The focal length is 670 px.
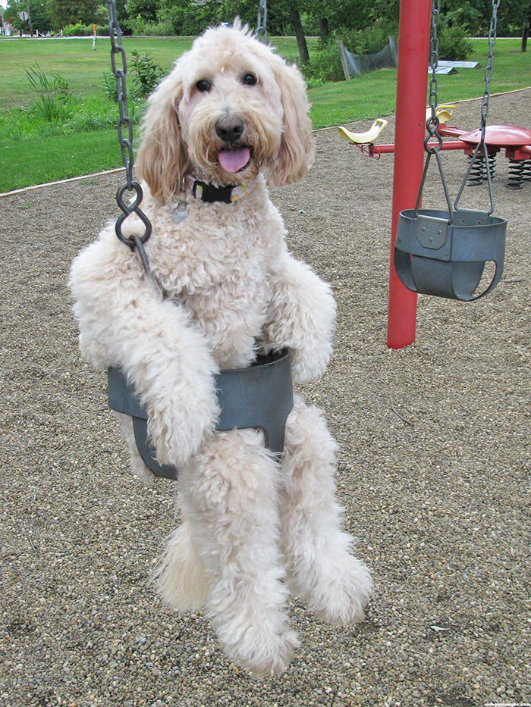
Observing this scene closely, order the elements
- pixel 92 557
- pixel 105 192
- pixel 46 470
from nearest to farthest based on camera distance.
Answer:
pixel 92 557 → pixel 46 470 → pixel 105 192

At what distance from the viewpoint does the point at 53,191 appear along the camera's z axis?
8188mm

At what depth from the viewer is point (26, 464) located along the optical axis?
3377mm

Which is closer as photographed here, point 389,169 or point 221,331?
point 221,331

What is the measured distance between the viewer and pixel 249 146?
154 cm

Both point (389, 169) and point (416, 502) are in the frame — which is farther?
point (389, 169)

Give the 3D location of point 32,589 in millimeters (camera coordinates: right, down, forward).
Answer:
(-905, 915, 2604)

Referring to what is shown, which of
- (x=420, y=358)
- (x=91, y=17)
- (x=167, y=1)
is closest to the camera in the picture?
(x=420, y=358)

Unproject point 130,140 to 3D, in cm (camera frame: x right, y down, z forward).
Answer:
(-32, -50, 158)

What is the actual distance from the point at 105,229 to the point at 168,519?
1636mm

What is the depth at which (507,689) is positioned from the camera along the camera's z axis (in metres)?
2.12

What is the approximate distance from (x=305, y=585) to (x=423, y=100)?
3.12 meters

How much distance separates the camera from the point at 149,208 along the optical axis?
65.9 inches

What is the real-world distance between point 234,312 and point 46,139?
10.9 m

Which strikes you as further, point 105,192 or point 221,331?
point 105,192

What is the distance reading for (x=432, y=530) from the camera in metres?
2.83

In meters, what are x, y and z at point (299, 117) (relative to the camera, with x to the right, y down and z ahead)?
(0.08, -0.59, 1.68)

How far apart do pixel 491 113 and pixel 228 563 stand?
41.9 feet

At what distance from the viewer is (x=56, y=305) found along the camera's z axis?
5246 mm

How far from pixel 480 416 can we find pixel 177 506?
198cm

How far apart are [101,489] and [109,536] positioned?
0.35 m

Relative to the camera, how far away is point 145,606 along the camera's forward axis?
251 cm

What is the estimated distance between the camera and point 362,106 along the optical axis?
45.6ft
